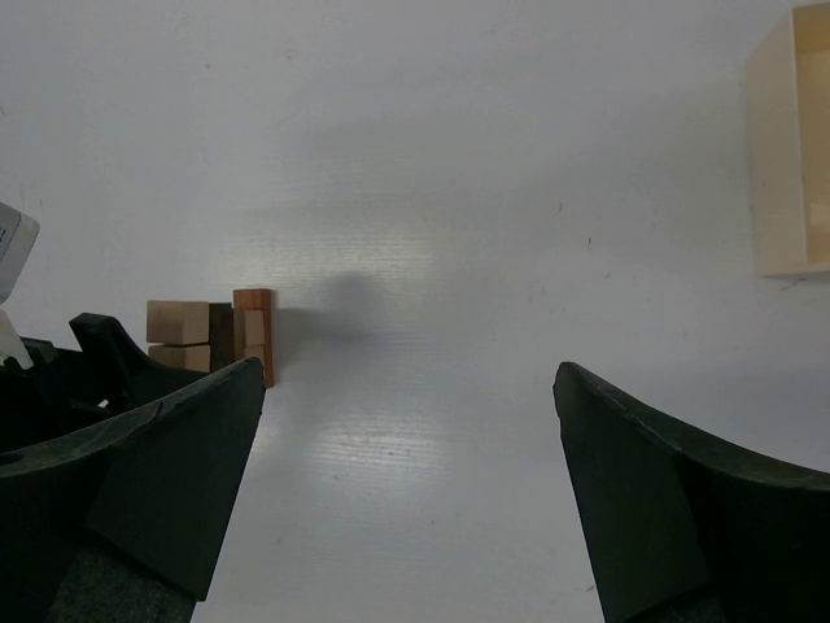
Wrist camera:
Input: lateral offset of the pale wooden open box at <791, 142> from the gripper fingers? No need to be exact.
Output: 24 cm to the right
Input: What is the projected distance from the fingertips to the pale wooden open box at <791, 142> along the approach direction? No need to be exact.
Output: 21 cm
Input: How much more forward travel do the fingers need to be level with the tower at <214, 338>? No need to be exact.
Output: 15 cm
Input: Do I correct left or right to get aligned with the tower at <214, 338>?
Output: Left
